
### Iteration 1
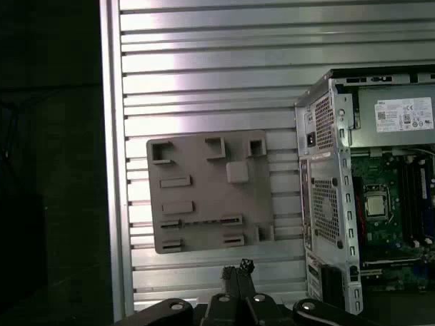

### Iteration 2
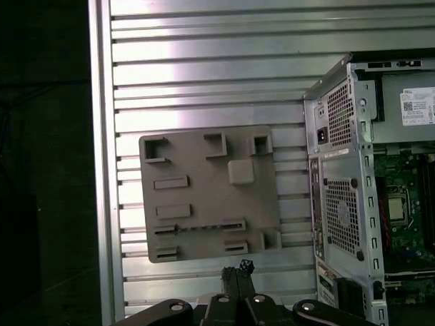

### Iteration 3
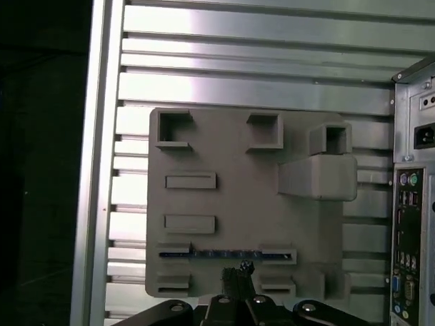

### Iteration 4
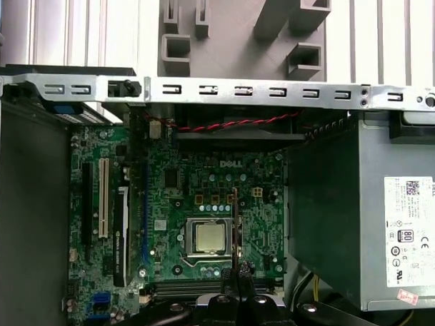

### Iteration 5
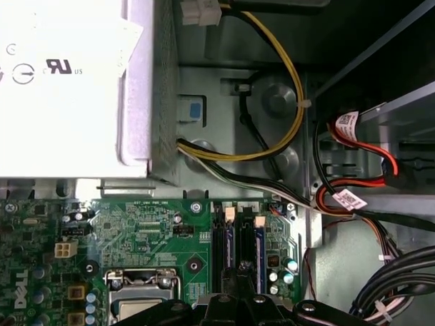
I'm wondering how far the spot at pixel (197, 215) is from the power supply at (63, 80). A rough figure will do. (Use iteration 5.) The power supply at (63, 80) and the spot at pixel (197, 215) are 15 cm apart.
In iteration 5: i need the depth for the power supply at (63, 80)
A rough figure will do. The camera is separated from the power supply at (63, 80) by 7 cm.
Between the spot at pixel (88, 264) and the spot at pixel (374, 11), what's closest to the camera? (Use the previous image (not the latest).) Of the spot at pixel (88, 264) and the spot at pixel (374, 11), the one in front from the camera's view is the spot at pixel (88, 264).
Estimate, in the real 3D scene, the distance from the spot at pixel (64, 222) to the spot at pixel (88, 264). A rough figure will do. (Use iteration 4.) distance from the spot at pixel (64, 222) to the spot at pixel (88, 264) is roughly 5 cm
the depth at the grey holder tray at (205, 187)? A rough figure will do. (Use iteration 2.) From the lens, the grey holder tray at (205, 187) is about 46 cm away.
